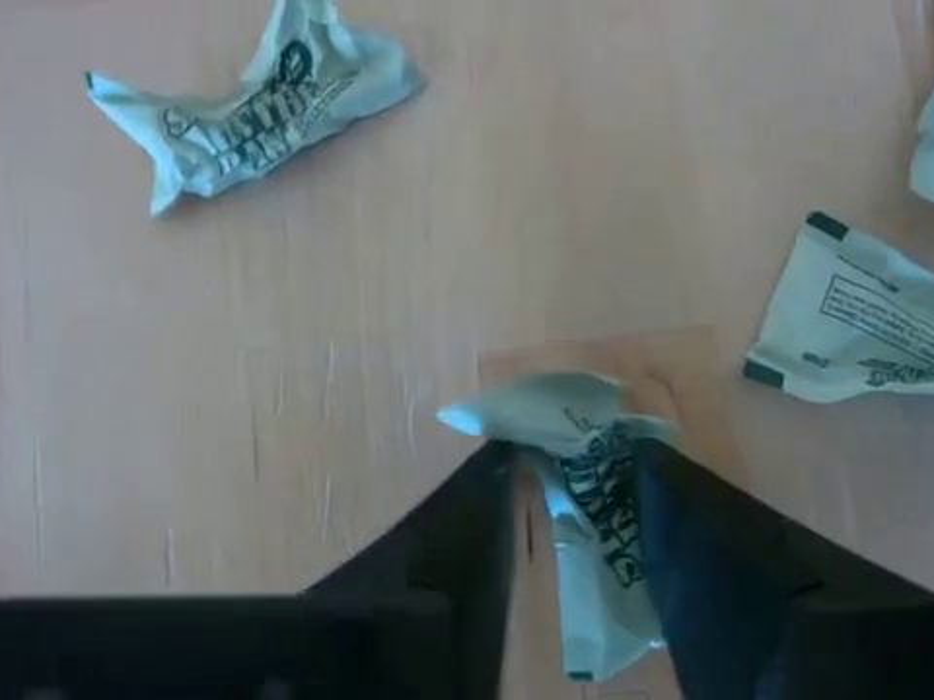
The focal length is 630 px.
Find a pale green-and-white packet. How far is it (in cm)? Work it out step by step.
Location: (329, 74)
Edges: (135, 141), (394, 40)
Size in the image = sqrt((394 - 135)^2 + (141 - 40)^2) = 278 px
Real size ≈ 4.9 cm
Distance from the camera = focal length * real size / size in the image = 630 * 4.9 / 278 = 11.1 cm
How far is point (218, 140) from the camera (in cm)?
11.0
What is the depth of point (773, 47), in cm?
11.8
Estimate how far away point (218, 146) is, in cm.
10.9
